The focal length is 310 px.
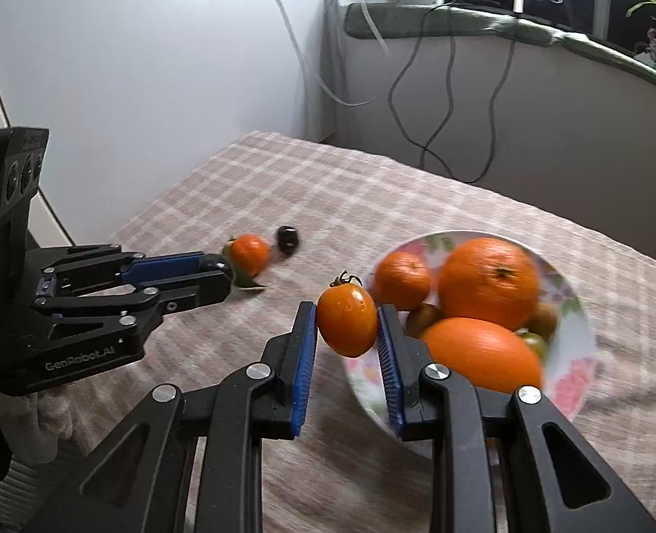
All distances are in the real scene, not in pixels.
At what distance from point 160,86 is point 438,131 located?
50.9 centimetres

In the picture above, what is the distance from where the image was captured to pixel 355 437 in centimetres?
17.1

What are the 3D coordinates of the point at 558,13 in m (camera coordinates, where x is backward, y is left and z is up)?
(-0.318, -0.454, 0.485)

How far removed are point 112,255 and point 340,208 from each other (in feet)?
0.741

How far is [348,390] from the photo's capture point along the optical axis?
0.192 metres

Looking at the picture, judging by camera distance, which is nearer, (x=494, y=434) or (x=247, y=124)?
(x=494, y=434)

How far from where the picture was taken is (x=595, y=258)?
232 millimetres

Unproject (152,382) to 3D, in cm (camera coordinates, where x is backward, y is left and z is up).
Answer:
(-20.4, 13.8, -9.5)

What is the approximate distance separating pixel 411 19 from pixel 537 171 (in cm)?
38.4

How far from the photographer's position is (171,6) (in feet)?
0.886

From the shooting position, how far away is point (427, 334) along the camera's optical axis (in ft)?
0.518

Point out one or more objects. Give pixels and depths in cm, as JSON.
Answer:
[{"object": "oval orange fruit", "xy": [482, 354], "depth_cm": 12.9}, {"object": "flowered plate", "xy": [575, 369], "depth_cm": 14.8}, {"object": "small orange tomato", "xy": [347, 327], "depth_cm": 11.1}, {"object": "mandarin", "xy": [401, 279], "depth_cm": 18.6}]

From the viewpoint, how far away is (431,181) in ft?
1.114

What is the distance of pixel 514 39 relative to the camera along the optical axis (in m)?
0.341

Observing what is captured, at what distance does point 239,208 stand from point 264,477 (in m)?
0.274

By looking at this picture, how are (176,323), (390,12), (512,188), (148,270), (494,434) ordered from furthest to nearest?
(512,188)
(390,12)
(176,323)
(148,270)
(494,434)

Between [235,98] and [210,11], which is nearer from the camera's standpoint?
[210,11]

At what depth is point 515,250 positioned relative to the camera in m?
0.179
